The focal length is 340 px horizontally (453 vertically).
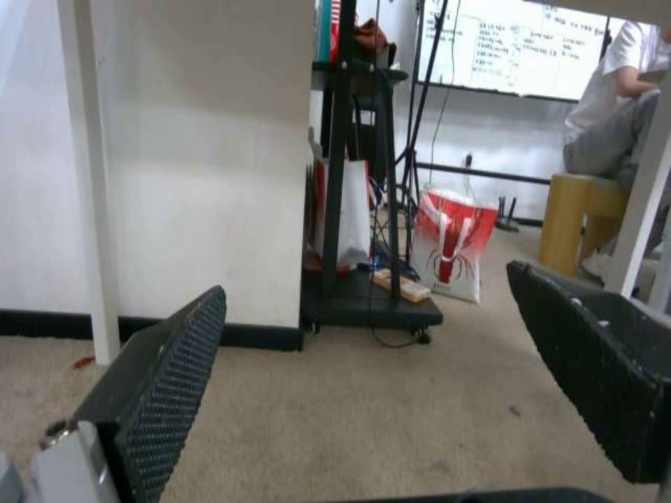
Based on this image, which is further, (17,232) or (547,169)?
(547,169)

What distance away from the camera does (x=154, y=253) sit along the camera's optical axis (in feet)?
2.651

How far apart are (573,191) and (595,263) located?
316mm

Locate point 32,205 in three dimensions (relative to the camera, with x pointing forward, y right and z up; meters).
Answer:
(0.760, -0.674, 0.090)

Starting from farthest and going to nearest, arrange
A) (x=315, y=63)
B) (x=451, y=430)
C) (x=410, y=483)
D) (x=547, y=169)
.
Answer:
(x=547, y=169) > (x=315, y=63) > (x=451, y=430) > (x=410, y=483)

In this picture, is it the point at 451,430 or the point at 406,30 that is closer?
the point at 451,430

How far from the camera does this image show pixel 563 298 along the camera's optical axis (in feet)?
0.296

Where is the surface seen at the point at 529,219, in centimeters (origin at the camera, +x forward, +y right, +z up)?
(310.8, 181.2, 26.2)

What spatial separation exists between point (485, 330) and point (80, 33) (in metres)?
1.225

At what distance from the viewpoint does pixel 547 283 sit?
0.098 meters

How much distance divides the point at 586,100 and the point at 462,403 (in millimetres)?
1738

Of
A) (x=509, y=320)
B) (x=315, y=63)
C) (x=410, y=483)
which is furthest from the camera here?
(x=509, y=320)

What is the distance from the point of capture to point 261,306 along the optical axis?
867 mm

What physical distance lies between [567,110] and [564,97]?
0.343m

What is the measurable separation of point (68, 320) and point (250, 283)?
439 millimetres

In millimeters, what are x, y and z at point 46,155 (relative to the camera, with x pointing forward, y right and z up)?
(741, -627, 169)

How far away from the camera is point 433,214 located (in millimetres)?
1330

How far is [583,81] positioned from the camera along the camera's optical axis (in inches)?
103.98

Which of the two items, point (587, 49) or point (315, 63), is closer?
point (315, 63)

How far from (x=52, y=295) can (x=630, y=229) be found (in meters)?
1.408

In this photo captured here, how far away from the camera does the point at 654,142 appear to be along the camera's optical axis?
30.64 inches

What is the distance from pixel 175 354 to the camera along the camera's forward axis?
0.085m

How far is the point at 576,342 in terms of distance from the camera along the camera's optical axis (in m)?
0.084
